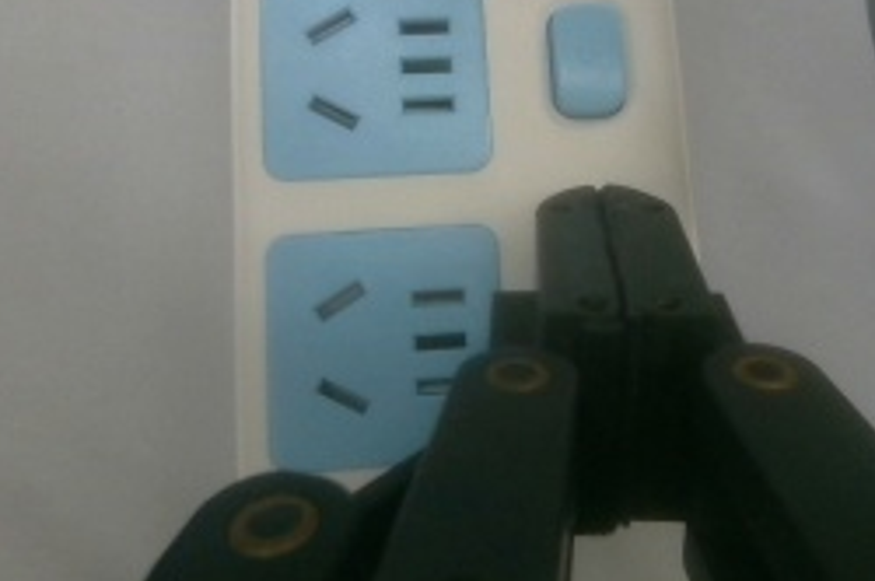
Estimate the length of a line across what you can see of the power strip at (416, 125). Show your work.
Physical size ≈ 6.8 cm
Edges: (236, 128), (681, 123)
Size in the image = √((681 − 236)² + (128 − 123)²) = 445 px
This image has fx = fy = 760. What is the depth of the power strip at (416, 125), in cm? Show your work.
Distance = focal length × physical size ÷ size in the image = 760 × 6.8 ÷ 445 = 11.6 cm
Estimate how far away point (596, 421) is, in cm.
7.8
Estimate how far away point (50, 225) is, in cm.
13.7
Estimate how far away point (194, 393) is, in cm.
13.5
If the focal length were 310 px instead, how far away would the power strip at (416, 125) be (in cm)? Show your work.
Distance = focal length × physical size ÷ size in the image = 310 × 6.8 ÷ 445 = 4.7 cm
